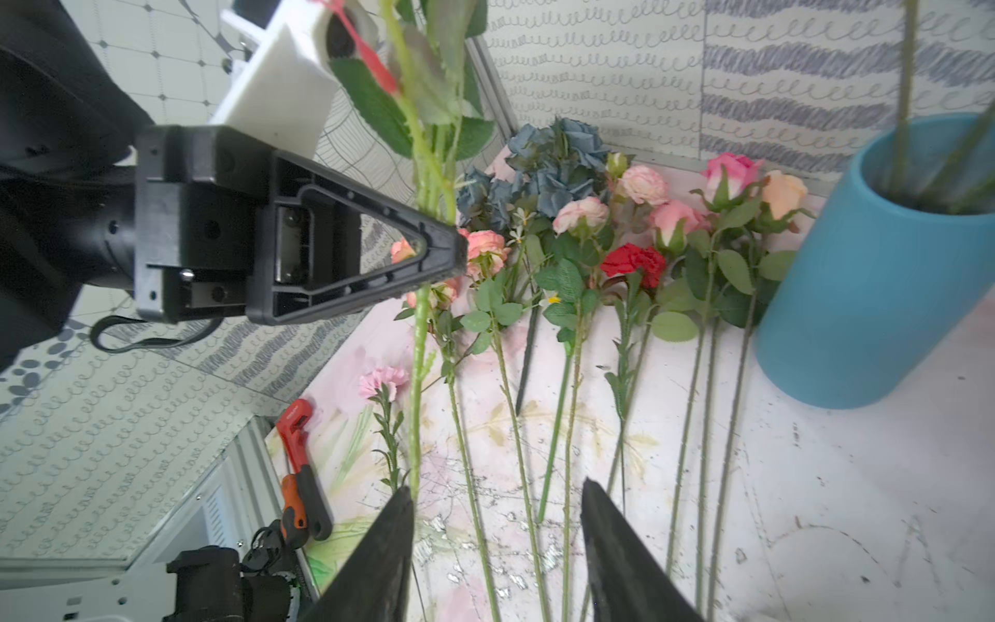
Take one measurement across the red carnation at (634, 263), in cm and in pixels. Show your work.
Real span ≈ 6.1 cm
Edge pixels: (607, 255), (662, 272)
Span in pixels = sqrt((662 - 607)^2 + (272 - 255)^2) = 58 px
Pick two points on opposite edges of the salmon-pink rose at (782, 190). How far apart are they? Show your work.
Real span ≈ 4.5 cm
Edge pixels: (771, 171), (794, 210)
Span in pixels = sqrt((794 - 771)^2 + (210 - 171)^2) = 45 px
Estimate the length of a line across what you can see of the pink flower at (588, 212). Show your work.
Real span ≈ 6.5 cm
Edge pixels: (555, 218), (607, 210)
Span in pixels = sqrt((607 - 555)^2 + (218 - 210)^2) = 53 px
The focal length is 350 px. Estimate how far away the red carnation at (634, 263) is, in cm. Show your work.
Depth = focal length * real span / span in pixels = 350 * 6.1 / 58 = 36.8 cm
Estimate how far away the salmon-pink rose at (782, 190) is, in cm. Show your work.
Depth = focal length * real span / span in pixels = 350 * 4.5 / 45 = 35.0 cm
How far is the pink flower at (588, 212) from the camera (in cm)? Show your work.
Depth = focal length * real span / span in pixels = 350 * 6.5 / 53 = 42.9 cm
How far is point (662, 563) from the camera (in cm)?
30.4
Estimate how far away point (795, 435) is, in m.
0.31
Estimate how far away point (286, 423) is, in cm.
55.8
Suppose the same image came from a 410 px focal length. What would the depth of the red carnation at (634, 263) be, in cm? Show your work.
Depth = focal length * real span / span in pixels = 410 * 6.1 / 58 = 43.1 cm
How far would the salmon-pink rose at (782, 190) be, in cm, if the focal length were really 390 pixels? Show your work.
Depth = focal length * real span / span in pixels = 390 * 4.5 / 45 = 39.0 cm
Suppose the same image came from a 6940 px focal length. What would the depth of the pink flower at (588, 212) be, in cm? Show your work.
Depth = focal length * real span / span in pixels = 6940 * 6.5 / 53 = 851.1 cm
